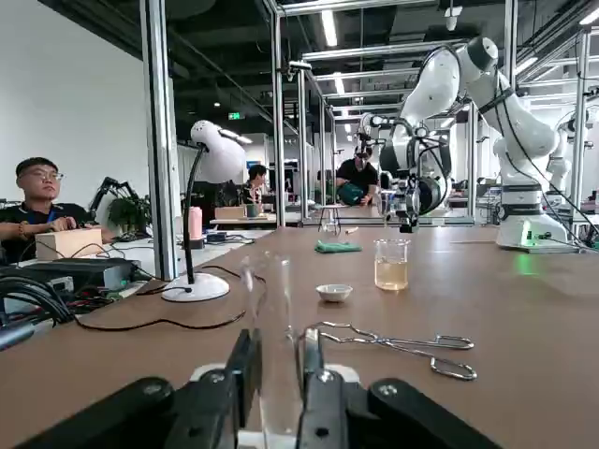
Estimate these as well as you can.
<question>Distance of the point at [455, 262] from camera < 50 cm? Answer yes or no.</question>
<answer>no</answer>
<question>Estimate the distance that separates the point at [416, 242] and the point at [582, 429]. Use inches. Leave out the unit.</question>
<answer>43.0</answer>
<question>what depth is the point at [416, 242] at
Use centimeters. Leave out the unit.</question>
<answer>137.8</answer>
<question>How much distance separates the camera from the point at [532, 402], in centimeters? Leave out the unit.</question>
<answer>34.8</answer>
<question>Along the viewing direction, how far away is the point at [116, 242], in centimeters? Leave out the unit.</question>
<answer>166.1</answer>
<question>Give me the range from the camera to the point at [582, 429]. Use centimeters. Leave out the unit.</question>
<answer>31.0</answer>
